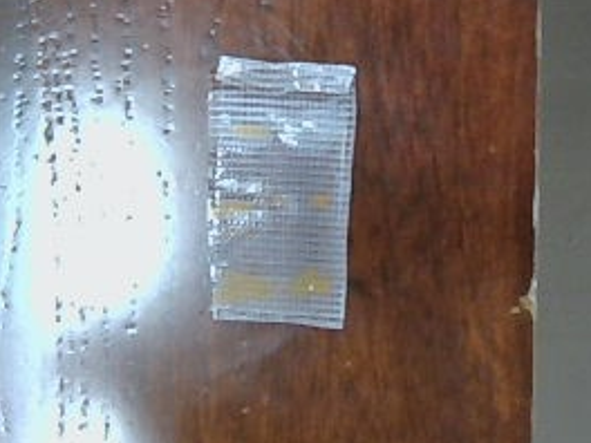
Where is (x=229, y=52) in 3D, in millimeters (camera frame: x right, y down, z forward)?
(-15, -37, 229)

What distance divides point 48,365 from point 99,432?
0.065 ft

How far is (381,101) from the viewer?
228 mm

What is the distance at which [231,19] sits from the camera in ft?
0.746

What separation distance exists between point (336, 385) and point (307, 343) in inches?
0.47

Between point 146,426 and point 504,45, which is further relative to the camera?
point 146,426

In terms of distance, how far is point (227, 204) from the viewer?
0.769 feet

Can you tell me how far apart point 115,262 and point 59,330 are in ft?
0.068

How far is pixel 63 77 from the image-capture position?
233 millimetres

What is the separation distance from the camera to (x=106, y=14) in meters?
0.230

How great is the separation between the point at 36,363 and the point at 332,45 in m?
0.100

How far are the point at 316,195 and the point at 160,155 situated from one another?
36 millimetres

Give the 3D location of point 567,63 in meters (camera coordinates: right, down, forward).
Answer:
(0.114, -0.066, 0.427)

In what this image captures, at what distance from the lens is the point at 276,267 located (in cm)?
23.6

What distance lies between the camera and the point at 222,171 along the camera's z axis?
0.233 metres

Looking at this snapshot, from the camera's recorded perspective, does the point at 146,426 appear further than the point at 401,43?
Yes

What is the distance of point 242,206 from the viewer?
234 millimetres

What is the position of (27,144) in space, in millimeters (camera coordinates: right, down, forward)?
(-60, -17, 236)

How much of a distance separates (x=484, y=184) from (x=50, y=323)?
104 mm

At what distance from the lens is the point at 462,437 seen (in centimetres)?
24.0
